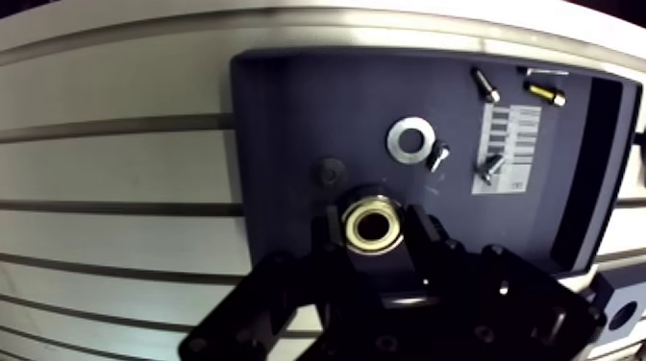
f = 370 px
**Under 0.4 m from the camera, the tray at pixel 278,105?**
Yes.

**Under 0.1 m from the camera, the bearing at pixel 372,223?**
No.

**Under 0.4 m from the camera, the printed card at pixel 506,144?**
Yes.

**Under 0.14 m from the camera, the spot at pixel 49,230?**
No.

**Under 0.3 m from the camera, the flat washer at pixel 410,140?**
Yes.

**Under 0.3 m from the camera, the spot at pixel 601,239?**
Yes.

